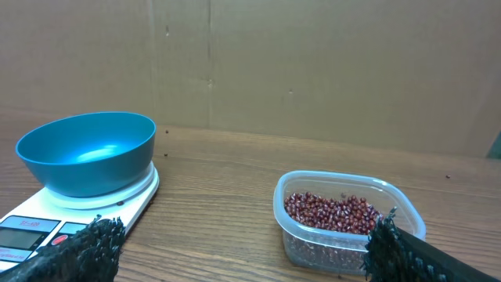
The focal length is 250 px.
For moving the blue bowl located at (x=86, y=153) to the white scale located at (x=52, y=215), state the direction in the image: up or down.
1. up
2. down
2. down
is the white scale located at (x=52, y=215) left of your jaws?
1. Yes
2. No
1. Yes
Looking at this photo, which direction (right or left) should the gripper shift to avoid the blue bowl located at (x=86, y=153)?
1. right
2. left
1. right
